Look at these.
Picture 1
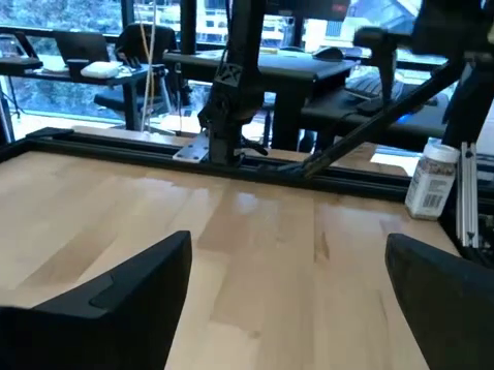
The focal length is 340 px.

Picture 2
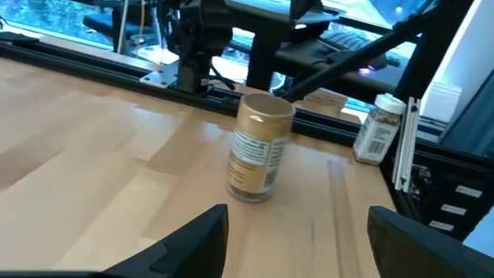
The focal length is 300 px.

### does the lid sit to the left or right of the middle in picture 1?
Right

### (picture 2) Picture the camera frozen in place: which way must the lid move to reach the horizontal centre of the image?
Left

